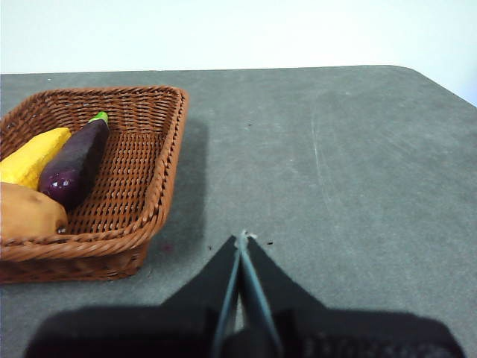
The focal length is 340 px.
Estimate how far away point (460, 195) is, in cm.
35.2
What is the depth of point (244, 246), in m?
0.12
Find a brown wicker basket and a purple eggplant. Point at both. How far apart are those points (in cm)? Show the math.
Brown wicker basket: pixel (112, 195), depth ≈ 33.8 cm
Purple eggplant: pixel (74, 159), depth ≈ 30.9 cm
Gap in the image plane ≈ 4.1 cm
Depth gap = 33.8 - 30.9 = 2.9 cm
Straight-line distance = √(gap in the image plane² + depth gap²) = √(4.1² + 2.9²) = 5.0 cm
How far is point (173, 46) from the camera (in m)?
0.67
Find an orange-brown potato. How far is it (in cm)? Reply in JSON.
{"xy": [25, 213], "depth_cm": 23.4}
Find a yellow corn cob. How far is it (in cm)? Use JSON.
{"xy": [32, 156], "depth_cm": 30.7}
